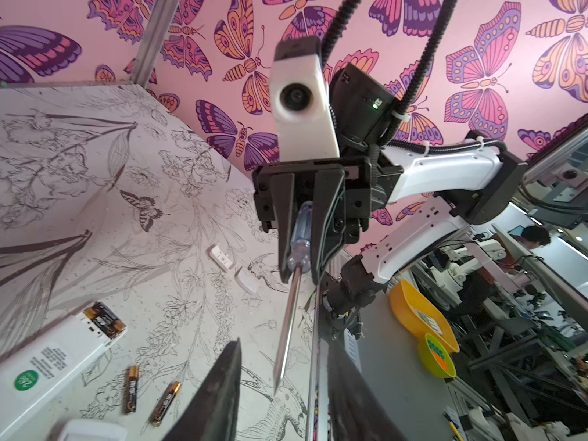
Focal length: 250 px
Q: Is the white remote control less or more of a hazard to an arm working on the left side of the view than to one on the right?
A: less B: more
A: B
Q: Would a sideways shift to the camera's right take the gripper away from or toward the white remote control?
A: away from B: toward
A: A
